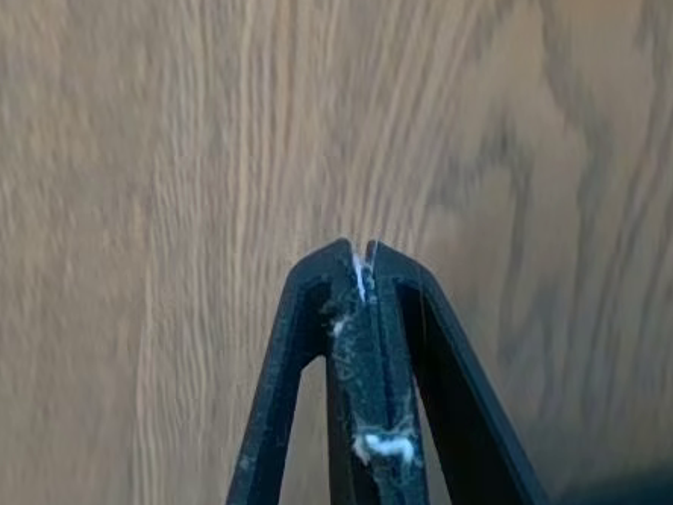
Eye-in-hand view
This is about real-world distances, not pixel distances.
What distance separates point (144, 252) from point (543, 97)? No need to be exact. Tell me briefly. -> The distance is about 20 cm.
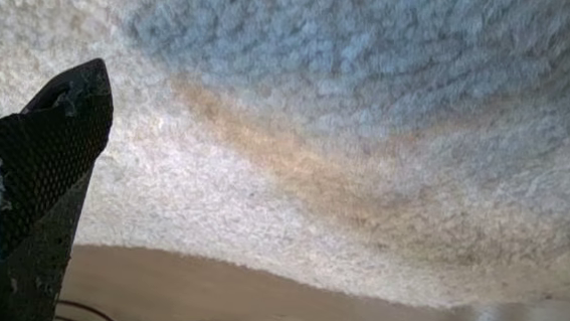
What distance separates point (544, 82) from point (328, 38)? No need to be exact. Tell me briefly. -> The distance is about 4 cm.
